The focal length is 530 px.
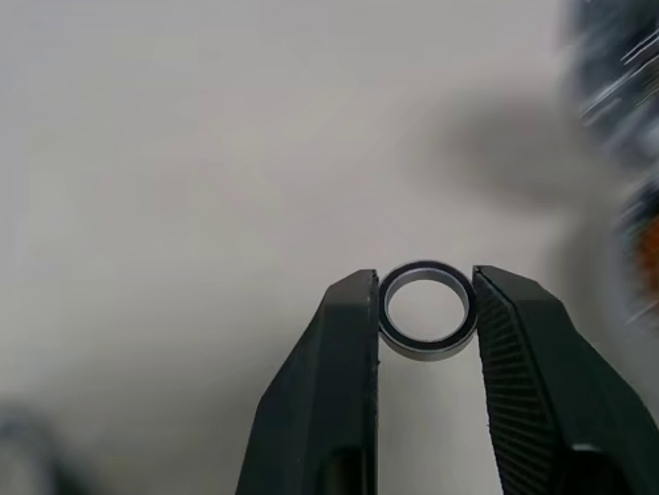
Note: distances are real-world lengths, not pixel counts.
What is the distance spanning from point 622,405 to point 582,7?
0.102m

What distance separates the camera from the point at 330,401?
0.209ft

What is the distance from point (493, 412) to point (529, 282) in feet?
0.072

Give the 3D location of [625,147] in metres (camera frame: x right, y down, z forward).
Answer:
(0.083, -0.028, 0.140)

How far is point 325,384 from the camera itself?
0.066 m

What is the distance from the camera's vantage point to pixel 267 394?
0.068 m

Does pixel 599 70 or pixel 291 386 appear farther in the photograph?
pixel 599 70

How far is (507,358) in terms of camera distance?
74 mm

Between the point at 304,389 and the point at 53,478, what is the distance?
0.296 feet

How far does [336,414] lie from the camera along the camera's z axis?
2.44 inches

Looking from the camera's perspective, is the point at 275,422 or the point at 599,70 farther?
the point at 599,70

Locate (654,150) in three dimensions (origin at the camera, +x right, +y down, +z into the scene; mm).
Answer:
(93, -28, 142)

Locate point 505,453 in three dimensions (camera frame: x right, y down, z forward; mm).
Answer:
(25, 30, 74)

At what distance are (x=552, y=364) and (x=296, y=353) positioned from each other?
34 mm

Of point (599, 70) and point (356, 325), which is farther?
point (599, 70)

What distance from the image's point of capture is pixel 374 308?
82 millimetres

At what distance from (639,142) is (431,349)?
94 millimetres

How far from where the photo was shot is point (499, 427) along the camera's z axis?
7.7cm

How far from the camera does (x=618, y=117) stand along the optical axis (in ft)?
0.445

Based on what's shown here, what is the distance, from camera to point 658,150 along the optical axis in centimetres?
14.2
